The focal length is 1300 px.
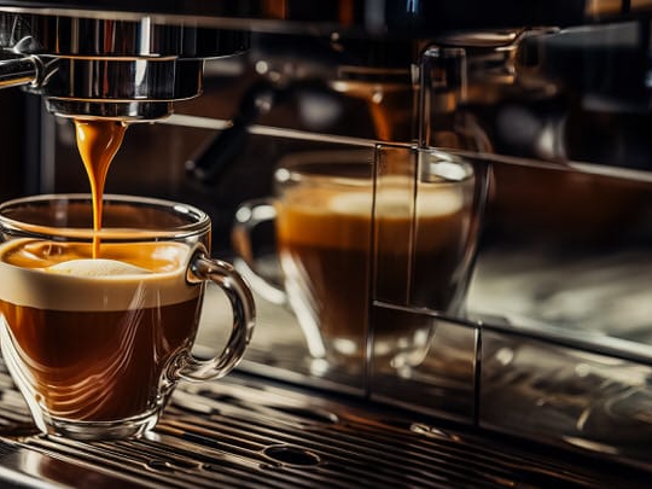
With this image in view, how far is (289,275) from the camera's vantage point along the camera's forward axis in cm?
69

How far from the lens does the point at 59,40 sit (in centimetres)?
52

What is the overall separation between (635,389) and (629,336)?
0.03 metres

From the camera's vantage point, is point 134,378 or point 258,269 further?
point 258,269

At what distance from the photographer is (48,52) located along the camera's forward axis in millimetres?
523

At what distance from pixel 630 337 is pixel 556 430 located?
6 centimetres

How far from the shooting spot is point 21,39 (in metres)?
0.53

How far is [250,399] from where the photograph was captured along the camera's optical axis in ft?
2.17

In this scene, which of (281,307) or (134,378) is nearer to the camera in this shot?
(134,378)

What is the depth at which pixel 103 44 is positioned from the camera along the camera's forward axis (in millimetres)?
518

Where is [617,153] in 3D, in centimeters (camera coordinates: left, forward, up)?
(-13, 57, 4)

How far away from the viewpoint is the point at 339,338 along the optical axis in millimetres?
681

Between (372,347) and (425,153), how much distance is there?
0.36 feet

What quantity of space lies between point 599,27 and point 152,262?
0.22 meters

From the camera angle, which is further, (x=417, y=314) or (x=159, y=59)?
(x=417, y=314)

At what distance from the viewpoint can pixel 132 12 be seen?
447mm

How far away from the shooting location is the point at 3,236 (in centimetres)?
58

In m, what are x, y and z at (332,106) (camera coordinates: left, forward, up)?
(0.00, 0.66, 0.07)

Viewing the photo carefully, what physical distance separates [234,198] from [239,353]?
153 millimetres

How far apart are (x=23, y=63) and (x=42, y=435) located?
0.17m

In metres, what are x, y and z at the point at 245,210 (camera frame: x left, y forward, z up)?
(0.04, 0.71, 0.02)
